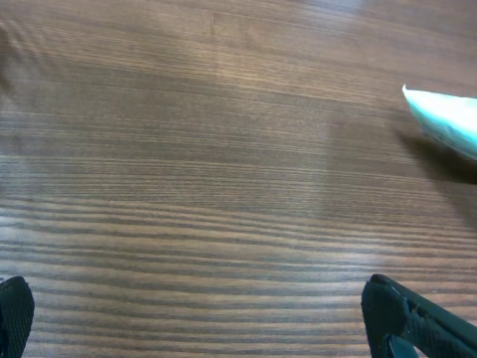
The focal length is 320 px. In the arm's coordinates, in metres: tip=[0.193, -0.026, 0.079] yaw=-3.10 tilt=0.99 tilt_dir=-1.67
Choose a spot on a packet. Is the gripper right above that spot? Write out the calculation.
Packet: pixel (469, 125)
Where the gripper would land: (160, 326)
Gap right in the picture ≈ 0.220 m
Gap up in the picture ≈ 0.141 m
Picture right, in the arm's axes = (cos(yaw), sin(yaw)) = (cos(-3.10), sin(-3.10)) = (-0.999, -0.042)
Picture up, in the arm's axes = (-sin(yaw), cos(yaw)) = (0.042, -0.999)
Move = gap right × picture right + gap up × picture up = 0.220 × (-0.999, -0.042) + 0.141 × (0.042, -0.999) = (-0.214, -0.150) m
Target = tip + move = (0.193, -0.026) + (-0.214, -0.150) = (-0.021, -0.176) m
Distance to move = √((-0.214)² + (-0.150)²) = 0.261 m
Lined up (within 0.02 m)? 0.261 ≥ 0.02, so no
